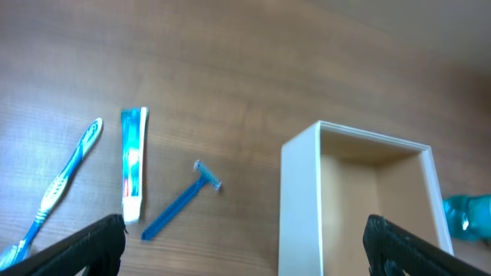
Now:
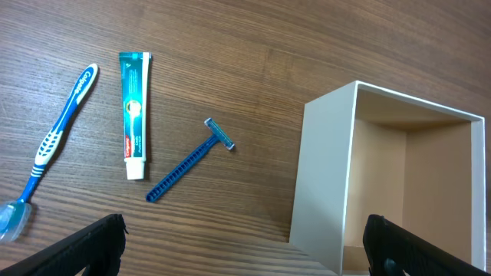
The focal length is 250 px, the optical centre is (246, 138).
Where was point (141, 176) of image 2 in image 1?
[137, 215]
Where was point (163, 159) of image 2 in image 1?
[157, 200]
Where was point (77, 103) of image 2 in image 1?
[83, 151]
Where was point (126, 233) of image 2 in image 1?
[121, 271]
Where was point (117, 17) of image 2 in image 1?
[121, 81]
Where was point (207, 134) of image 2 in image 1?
[196, 177]
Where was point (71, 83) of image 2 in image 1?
[79, 135]
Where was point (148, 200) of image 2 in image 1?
[143, 238]
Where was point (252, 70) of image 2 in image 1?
[234, 119]
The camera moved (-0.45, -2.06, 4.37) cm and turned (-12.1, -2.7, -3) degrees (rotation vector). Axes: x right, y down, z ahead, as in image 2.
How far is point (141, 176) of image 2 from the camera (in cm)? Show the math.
Match in image 1: (137, 215)
Lens distortion: small
Without the rotation = (137, 215) rotated by (12.1, 2.7, 3) degrees = (152, 154)
Disparity in y = 154 - 176 = -22 px
Pixels from centre = 154 - 138 = 16 px
Depth = (focal length · move down - pixels from centre · move ahead) / disparity = (250 · (-2.06) - 16 · 4.37) / (-22) = (-515 - 69.92) / (-22) = -584.92 / (-22) = 26.6 cm
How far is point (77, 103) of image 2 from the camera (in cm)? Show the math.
Match in image 1: (83, 151)
Lens distortion: small
Without the rotation = (83, 151) rotated by (12.1, 2.7, 3) degrees = (98, 90)
Disparity in x = 98 - 77 = 21 px
Pixels from centre = 98 - 246 = -148 px
Depth = (focal length · move right - pixels from centre · move ahead) / disparity = (250 · (-0.45) - (-148) · 4.37) / 21 = (-112.5 - (-646.76)) / 21 = 534.26 / 21 = 25.4 cm
